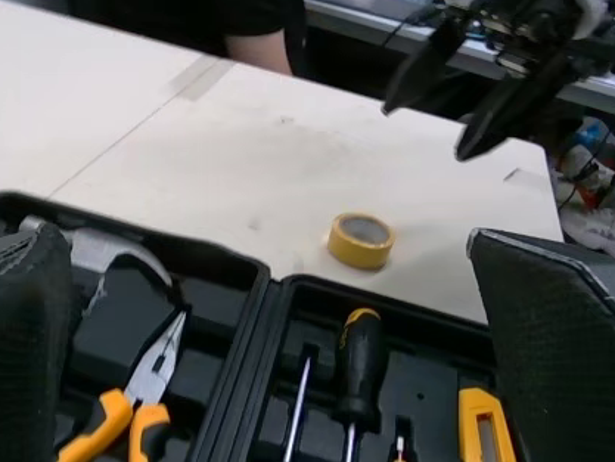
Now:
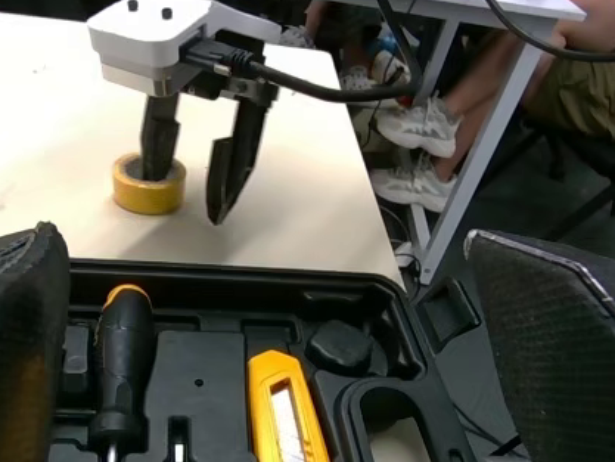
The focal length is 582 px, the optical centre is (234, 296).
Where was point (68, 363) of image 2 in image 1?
[321, 356]
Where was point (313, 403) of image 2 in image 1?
[510, 437]
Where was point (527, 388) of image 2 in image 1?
on the gripper
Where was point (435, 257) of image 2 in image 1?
hidden
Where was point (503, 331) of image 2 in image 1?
on the gripper
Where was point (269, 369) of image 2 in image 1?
[475, 402]
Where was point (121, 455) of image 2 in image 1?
[360, 431]
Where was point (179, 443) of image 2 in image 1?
[401, 436]
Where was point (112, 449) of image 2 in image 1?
[352, 426]
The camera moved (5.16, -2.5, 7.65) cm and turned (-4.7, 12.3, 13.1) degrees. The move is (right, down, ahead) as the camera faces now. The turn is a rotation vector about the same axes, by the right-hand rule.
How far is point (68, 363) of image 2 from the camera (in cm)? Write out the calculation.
Match in image 1: (321, 356)
Lens distortion: small
Without the rotation = (321, 356) rotated by (4.7, -12.3, -13.1) degrees = (202, 301)
Parallax in x = 202 − 68 = 134 px
Pixels from centre = 202 − 234 = -32 px
Depth = (focal length × move right − pixels from centre × move ahead) / parallax = (582 × 5.16 − (-32) × 7.65) / 134 = (3003.12 − (-244.8)) / 134 = 3247.92 / 134 = 24.2 cm
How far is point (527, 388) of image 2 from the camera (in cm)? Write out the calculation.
Match in image 1: it moves with the camera, so can't triangulate
Estimated depth ≈ 8.2 cm
